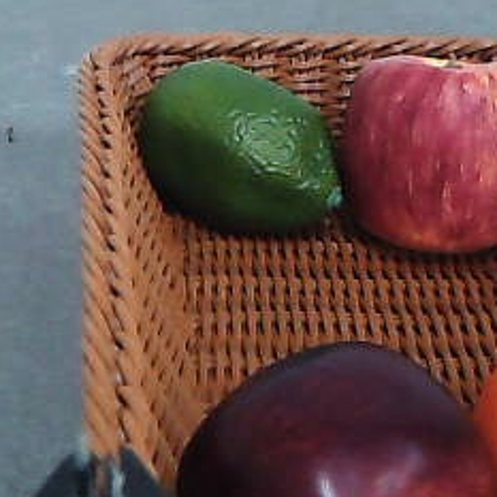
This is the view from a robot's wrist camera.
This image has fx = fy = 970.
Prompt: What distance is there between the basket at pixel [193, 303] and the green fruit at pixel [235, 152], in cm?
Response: Roughly 5.7 centimeters.

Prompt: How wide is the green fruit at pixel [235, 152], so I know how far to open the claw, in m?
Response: Roughly 0.057 meters.

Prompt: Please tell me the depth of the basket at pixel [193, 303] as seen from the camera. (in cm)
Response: Roughly 33.4 centimeters.

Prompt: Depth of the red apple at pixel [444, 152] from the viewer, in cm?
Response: Roughly 32.4 centimeters.

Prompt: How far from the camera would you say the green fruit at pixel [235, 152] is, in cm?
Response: Roughly 34.5 centimeters.

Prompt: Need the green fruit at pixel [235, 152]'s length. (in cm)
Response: Roughly 8.1 centimeters.

